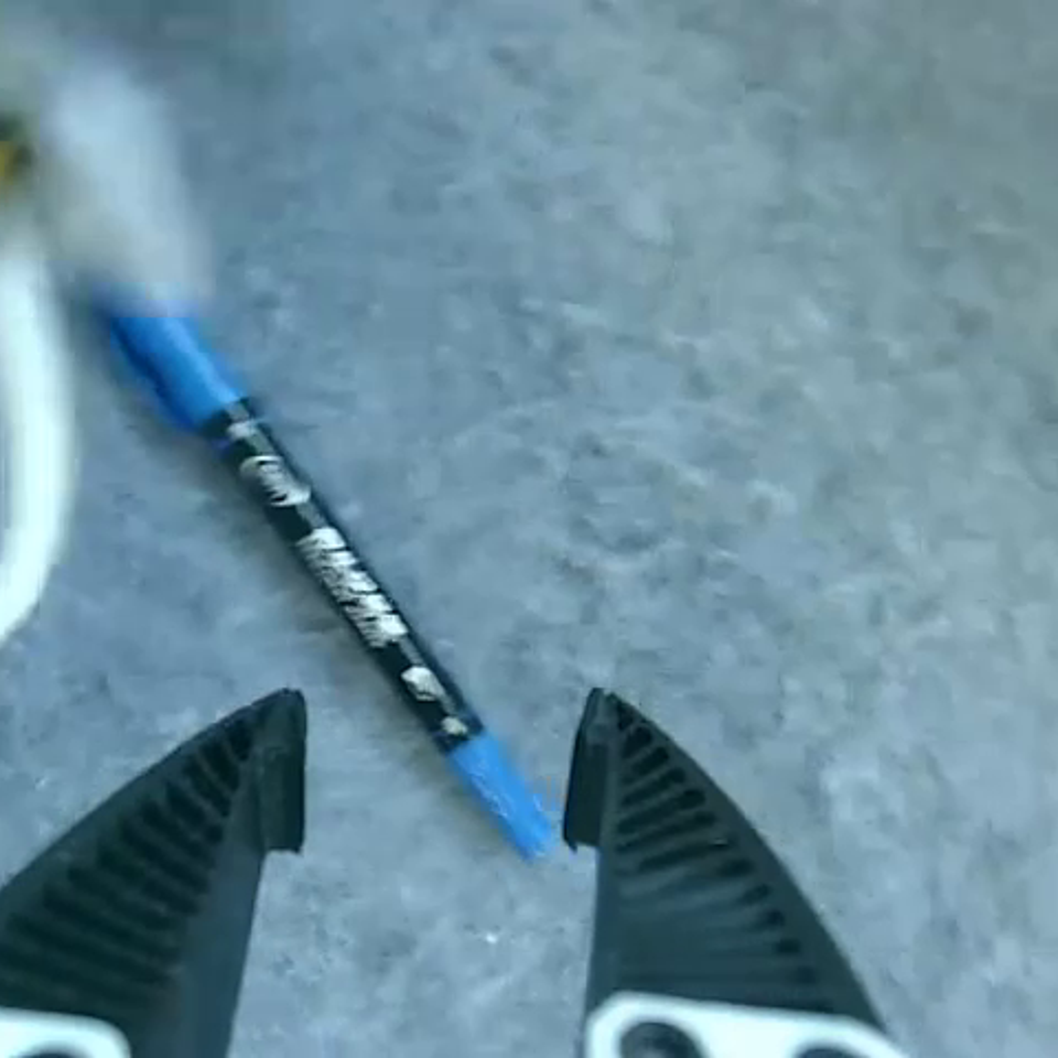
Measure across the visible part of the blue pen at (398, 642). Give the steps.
Real span ≈ 12.6 cm
Endpoints: (137, 315), (551, 833)
Span in pixels = sqrt((551 - 137)^2 + (833 - 315)^2) = 663 px
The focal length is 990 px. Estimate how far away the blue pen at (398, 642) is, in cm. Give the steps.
Distance = focal length * real span / span in pixels = 990 * 12.6 / 663 = 18.8 cm
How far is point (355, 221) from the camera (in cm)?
19.5
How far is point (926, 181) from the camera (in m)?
0.203
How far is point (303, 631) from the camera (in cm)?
19.0
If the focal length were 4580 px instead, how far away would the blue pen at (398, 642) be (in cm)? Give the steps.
Distance = focal length * real span / span in pixels = 4580 * 12.6 / 663 = 87.0 cm
